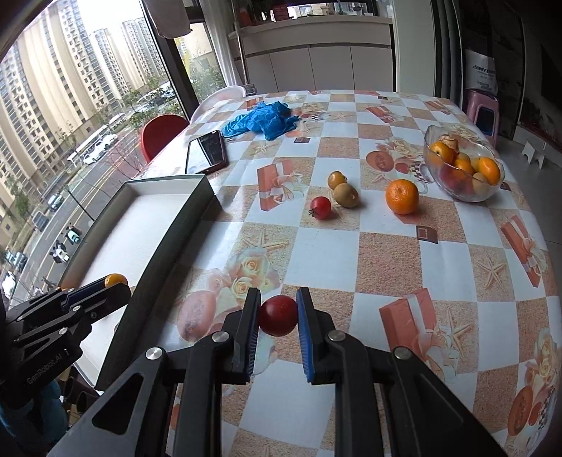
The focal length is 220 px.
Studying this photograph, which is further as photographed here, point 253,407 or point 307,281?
point 307,281

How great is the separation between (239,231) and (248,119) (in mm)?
280

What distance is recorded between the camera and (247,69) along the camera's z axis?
1.324m

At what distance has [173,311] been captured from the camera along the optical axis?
7.60 inches

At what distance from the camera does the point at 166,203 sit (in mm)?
309

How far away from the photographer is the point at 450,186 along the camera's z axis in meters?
0.201

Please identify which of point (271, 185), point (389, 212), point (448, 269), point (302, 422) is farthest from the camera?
point (271, 185)

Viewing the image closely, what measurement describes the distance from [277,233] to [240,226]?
0.046 metres

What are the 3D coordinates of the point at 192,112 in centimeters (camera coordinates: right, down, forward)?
(-58.0, -77.7, 123.7)

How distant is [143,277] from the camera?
0.183 m

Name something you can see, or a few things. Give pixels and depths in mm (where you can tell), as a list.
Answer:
- bowl (461, 167)
- red fruit (278, 315): 106 mm
- tablecloth (390, 260): 185 mm

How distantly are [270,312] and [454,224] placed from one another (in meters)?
0.225

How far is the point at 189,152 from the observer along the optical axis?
0.397 meters

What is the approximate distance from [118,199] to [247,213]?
0.871 ft

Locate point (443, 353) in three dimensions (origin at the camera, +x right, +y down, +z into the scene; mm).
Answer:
(132, 98, 119)

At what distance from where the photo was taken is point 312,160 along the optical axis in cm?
30.6

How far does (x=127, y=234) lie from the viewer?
0.283 meters

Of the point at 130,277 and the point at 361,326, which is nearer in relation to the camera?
the point at 361,326
